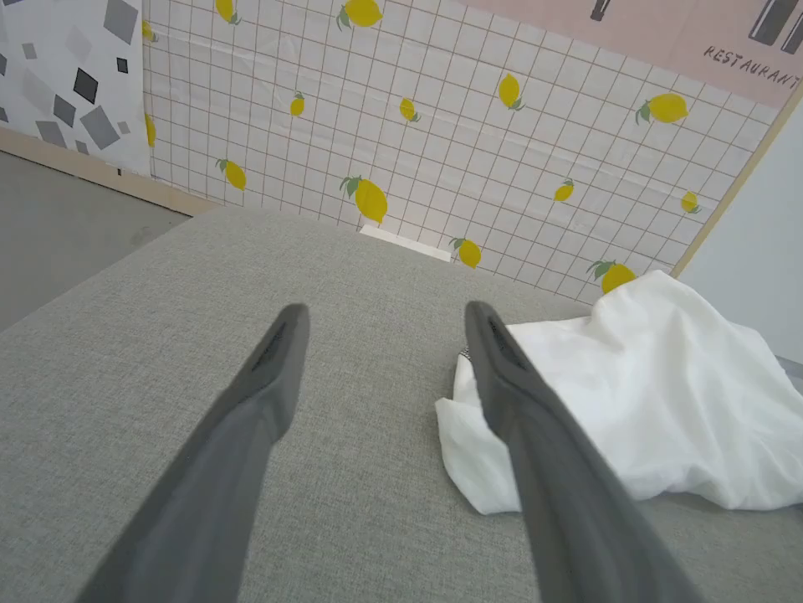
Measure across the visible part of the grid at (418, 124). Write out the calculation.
Physical size ≈ 124.8 cm
Edges: (146, 50), (716, 205)
Size in pixels = √((716 − 146)² + (205 − 50)²) = 591 px
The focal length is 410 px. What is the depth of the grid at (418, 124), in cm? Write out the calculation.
Depth = focal length × physical size ÷ size in pixels = 410 × 124.8 ÷ 591 = 86.6 cm
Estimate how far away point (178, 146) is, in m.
1.007
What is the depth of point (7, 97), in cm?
104.6
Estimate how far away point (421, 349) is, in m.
0.304
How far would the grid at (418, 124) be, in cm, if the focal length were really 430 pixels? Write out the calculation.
Depth = focal length × physical size ÷ size in pixels = 430 × 124.8 ÷ 591 = 90.8 cm
